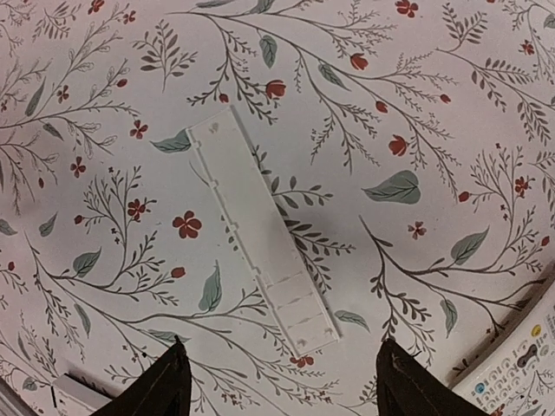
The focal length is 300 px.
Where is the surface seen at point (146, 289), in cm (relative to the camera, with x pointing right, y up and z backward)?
(-8.3, -5.3, -16.8)

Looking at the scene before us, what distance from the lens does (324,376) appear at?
0.162m

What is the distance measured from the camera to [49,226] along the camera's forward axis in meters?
0.173

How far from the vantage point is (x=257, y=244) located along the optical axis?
0.535 ft

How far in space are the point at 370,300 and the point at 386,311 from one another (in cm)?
1.3

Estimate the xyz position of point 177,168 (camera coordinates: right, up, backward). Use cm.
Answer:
(-5.9, 2.2, -16.6)

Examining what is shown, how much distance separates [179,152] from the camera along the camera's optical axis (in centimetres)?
16.5

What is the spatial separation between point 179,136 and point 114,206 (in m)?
0.062

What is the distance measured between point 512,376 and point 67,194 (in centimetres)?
33.0

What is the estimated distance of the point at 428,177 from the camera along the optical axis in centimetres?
15.7

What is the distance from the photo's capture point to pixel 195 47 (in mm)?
164

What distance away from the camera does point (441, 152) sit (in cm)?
15.6

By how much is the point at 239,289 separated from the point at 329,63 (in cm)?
14.2

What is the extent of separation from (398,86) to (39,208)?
26.3cm

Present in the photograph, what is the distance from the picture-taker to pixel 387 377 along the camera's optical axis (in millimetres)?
82

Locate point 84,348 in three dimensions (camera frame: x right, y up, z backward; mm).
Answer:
(-147, -108, -172)

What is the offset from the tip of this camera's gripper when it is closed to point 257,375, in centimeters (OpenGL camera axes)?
(-1.4, -5.4, -7.1)

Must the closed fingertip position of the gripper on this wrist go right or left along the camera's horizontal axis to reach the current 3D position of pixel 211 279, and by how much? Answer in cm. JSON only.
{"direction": "left", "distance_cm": 4.1}

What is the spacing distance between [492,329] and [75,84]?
0.345 metres

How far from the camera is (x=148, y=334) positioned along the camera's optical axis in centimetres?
16.8

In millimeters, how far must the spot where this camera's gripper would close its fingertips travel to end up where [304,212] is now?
85

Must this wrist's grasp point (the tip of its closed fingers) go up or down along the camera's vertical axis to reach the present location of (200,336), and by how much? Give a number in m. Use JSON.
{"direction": "down", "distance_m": 0.028}
